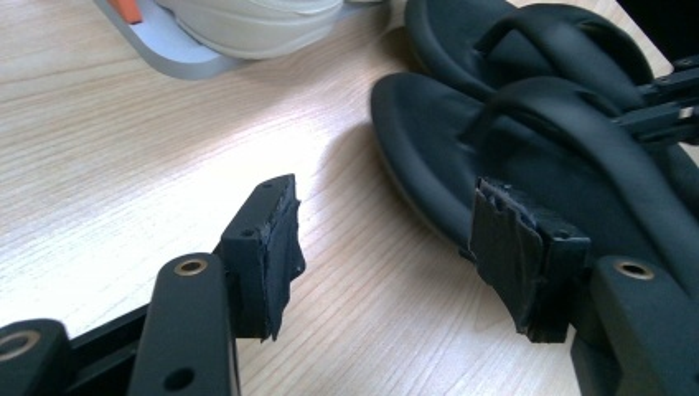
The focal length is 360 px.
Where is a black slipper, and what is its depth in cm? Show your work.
Pixel: (487, 43)
Opposite edges: (413, 43), (646, 61)
Apparent size = sqrt((646 - 413)^2 + (61 - 43)^2) = 234 px
True size ≈ 14.6 cm
Distance from the camera = focal length * true size / apparent size = 360 * 14.6 / 234 = 22.5 cm
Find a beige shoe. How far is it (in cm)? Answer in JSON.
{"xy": [251, 28], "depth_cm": 16.1}
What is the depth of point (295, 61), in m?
0.209
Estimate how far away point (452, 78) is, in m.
0.230
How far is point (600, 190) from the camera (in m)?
0.163
